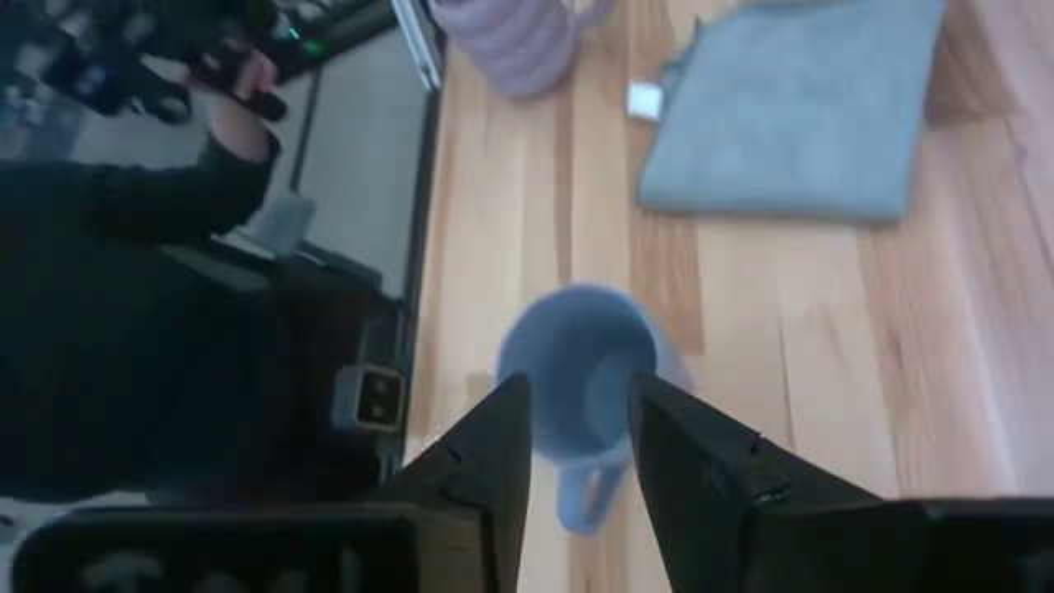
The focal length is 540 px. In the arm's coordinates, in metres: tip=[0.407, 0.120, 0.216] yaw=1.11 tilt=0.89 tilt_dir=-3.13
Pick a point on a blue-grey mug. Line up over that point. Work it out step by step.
Blue-grey mug: pixel (575, 371)
Where the gripper would land: (750, 477)
Gap right in the picture ≈ -0.089 m
Gap up in the picture ≈ 0.064 m
Picture right, in the arm's axes = (cos(yaw), sin(yaw)) = (cos(1.11), sin(1.11)) = (0.445, 0.896)
Picture up, in the arm's axes = (-sin(yaw), cos(yaw)) = (-0.896, 0.445)
Move = gap right × picture right + gap up × picture up = -0.089 × (0.445, 0.896) + 0.064 × (-0.896, 0.445) = (-0.097, -0.051) m
Target = tip + move = (0.407, 0.120) + (-0.097, -0.051) = (0.310, 0.069) m
Length of the move = √((-0.097)² + (-0.051)²) = 0.110 m
Already lined up (within 0.02 m)? 0.110 ≥ 0.02, so no
